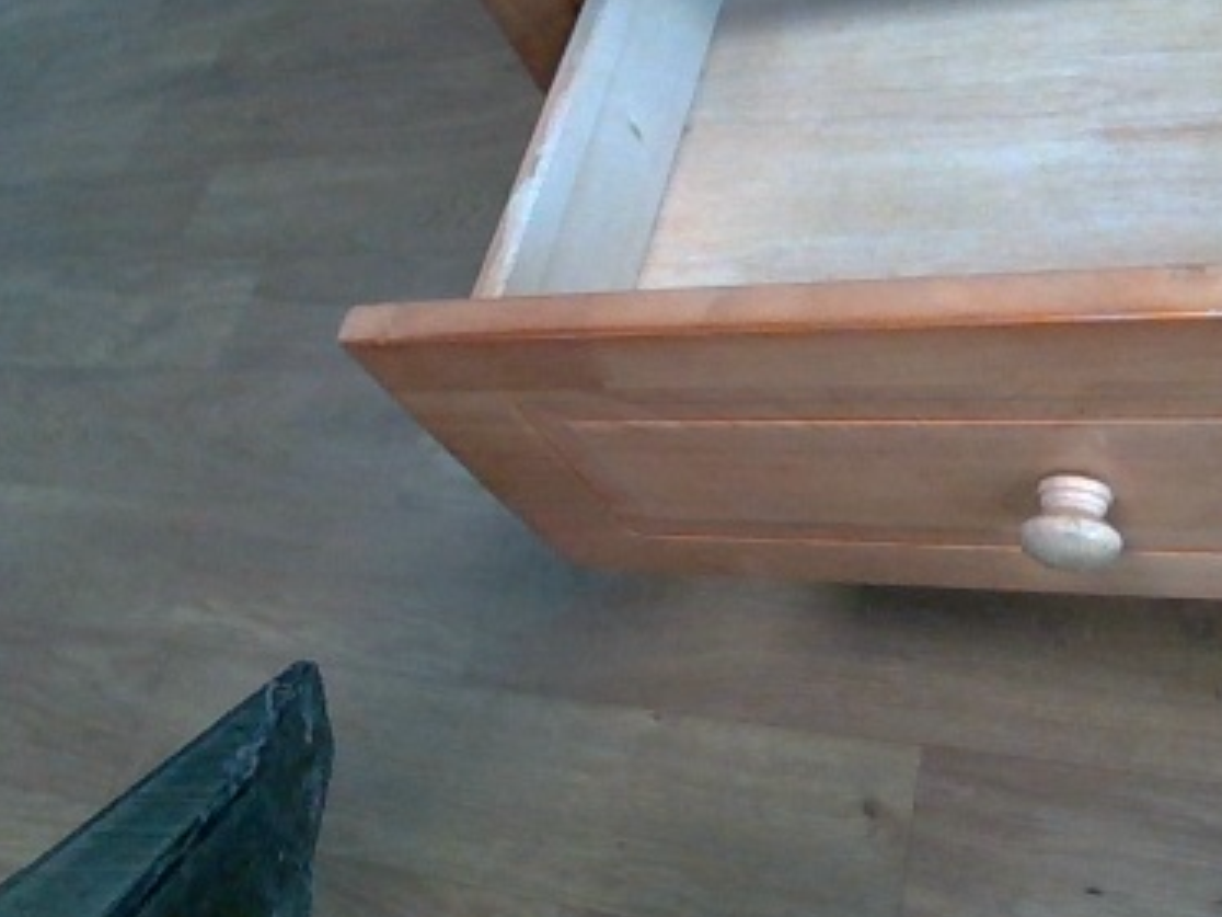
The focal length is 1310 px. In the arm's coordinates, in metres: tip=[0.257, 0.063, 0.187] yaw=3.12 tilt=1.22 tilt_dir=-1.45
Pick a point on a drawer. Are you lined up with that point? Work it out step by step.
Drawer: at (1128, 461)
Going straight down, the gripper lands: below the picture
Gap right in the picture ≈ 0.021 m
Gap up in the picture ≈ 0.139 m
Picture right, in the arm's axes = (cos(yaw), sin(yaw)) = (cos(3.12), sin(3.12)) = (-1.000, 0.022)
Picture up, in the arm's axes = (-sin(yaw), cos(yaw)) = (-0.022, -1.000)
Move = gap right * picture right + gap up * picture up = 0.021 * (-1.000, 0.022) + 0.139 * (-0.022, -1.000) = (-0.024, -0.139) m
Goal = tip + move = (0.257, 0.063) + (-0.024, -0.139) = (0.233, -0.076) m
Length of the move = sqrt((-0.024)^2 + (-0.139)^2) = 0.141 m
Lined up (within 0.02 m)? 0.141 >= 0.02, so no
